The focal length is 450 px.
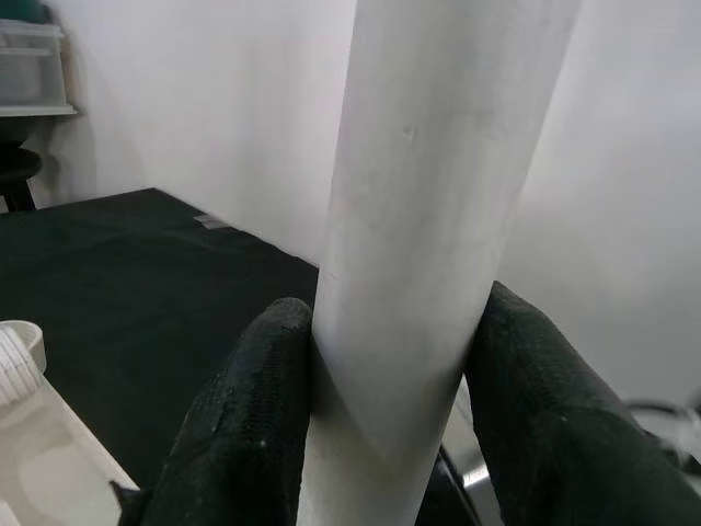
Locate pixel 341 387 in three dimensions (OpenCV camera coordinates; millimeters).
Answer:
(-2, 22, 80)

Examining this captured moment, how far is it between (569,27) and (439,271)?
0.122 ft

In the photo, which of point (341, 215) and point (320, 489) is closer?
point (341, 215)

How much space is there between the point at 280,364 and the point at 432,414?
29 mm

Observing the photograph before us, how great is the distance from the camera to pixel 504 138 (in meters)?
0.06

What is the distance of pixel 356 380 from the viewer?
0.08 metres

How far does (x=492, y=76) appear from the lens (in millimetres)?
58

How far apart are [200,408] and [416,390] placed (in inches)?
1.35

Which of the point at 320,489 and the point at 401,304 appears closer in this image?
the point at 401,304

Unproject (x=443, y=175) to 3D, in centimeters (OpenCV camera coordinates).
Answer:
(1.3, -1.2, 6.2)

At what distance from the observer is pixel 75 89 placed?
2.818 ft

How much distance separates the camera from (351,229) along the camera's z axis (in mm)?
70

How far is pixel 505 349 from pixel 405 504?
0.04 metres

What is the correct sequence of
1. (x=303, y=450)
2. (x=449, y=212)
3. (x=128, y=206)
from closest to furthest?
(x=449, y=212) → (x=303, y=450) → (x=128, y=206)

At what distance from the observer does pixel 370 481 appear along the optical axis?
0.283ft

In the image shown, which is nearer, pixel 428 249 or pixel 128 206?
pixel 428 249

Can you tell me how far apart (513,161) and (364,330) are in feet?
0.11

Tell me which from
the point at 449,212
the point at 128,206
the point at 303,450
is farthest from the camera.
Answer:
the point at 128,206

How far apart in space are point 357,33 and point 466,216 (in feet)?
0.10

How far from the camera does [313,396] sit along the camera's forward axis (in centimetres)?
8.7

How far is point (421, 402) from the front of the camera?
0.08 meters

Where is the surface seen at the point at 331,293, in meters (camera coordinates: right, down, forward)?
(-0.003, 0.005, 0.075)

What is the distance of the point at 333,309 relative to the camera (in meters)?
0.07
